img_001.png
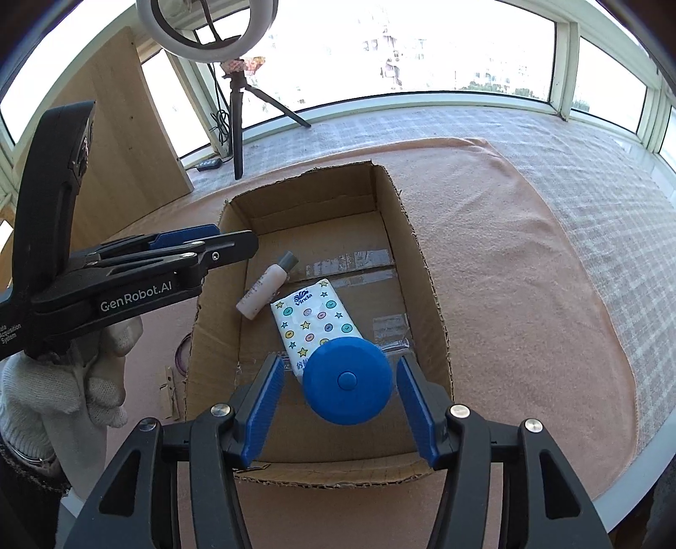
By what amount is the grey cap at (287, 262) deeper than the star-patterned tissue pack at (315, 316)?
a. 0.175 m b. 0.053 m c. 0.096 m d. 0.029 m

b. 0.053 m

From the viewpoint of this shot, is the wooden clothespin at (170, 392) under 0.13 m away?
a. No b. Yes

a. No

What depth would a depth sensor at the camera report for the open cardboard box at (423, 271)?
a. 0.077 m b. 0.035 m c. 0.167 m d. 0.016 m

c. 0.167 m

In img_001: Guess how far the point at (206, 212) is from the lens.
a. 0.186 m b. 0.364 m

b. 0.364 m

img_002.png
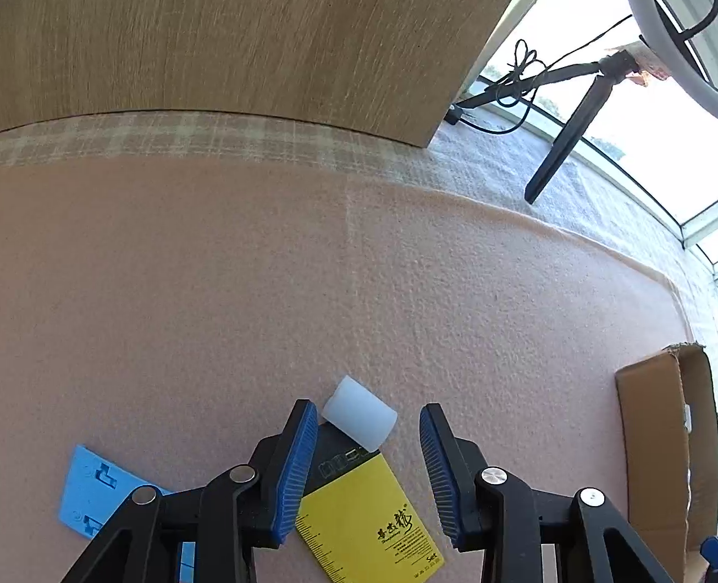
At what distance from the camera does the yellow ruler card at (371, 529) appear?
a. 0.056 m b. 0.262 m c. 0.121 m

c. 0.121 m

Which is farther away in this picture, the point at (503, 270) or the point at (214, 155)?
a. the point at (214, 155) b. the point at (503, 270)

b. the point at (503, 270)

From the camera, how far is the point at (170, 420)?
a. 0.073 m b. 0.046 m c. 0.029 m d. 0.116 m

d. 0.116 m

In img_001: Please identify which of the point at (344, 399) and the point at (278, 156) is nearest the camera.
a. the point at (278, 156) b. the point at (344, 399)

b. the point at (344, 399)

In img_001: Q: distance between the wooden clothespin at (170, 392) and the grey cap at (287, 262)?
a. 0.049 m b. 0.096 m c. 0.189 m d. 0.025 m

c. 0.189 m

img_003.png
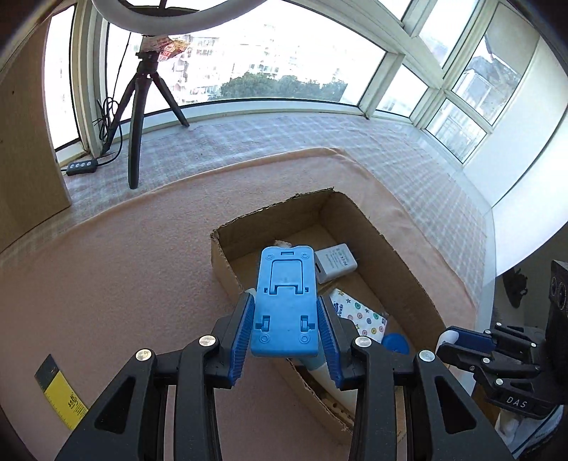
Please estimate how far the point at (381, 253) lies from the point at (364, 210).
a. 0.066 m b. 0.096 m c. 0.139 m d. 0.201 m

c. 0.139 m

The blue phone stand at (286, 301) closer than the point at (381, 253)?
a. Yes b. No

a. Yes

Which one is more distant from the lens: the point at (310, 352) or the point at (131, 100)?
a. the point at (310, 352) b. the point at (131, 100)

b. the point at (131, 100)

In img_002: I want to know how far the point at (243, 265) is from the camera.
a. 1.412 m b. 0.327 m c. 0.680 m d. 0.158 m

d. 0.158 m

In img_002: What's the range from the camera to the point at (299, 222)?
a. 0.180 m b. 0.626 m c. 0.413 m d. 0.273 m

a. 0.180 m

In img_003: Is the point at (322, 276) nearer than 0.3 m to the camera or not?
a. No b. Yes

b. Yes

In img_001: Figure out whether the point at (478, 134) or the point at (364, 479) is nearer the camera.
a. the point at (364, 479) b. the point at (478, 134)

a. the point at (364, 479)

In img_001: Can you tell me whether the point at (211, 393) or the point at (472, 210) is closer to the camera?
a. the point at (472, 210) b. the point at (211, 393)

b. the point at (211, 393)

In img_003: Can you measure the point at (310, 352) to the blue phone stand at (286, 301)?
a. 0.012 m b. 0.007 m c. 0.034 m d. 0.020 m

c. 0.034 m

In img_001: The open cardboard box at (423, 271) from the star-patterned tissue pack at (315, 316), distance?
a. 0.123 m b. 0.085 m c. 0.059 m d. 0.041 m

b. 0.085 m

